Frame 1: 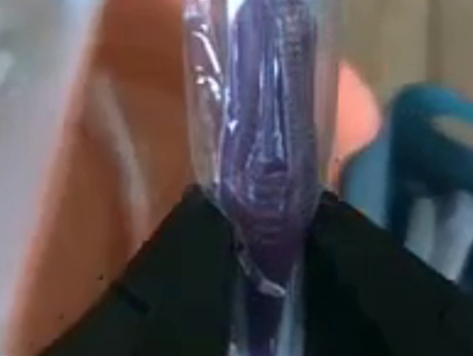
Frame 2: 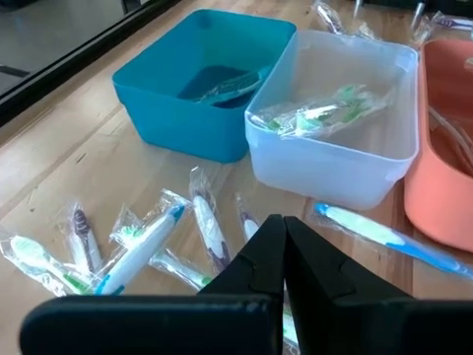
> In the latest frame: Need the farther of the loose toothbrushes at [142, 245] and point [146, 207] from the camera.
Point [146, 207]
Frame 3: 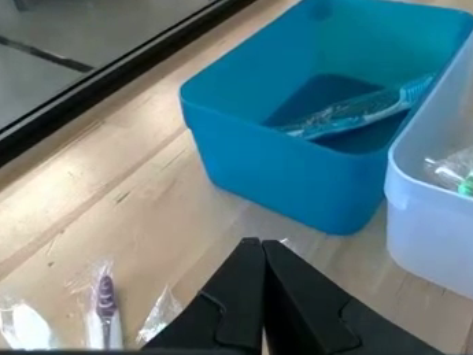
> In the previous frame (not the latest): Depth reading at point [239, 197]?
27.0 centimetres
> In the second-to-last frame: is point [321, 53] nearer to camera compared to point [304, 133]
No
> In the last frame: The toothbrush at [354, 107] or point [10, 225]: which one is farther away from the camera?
The toothbrush at [354, 107]
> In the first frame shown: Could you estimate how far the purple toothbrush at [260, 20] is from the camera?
8.9 centimetres
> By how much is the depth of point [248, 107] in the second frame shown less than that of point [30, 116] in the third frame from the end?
6.7 centimetres
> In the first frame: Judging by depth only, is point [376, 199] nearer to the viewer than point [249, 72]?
No
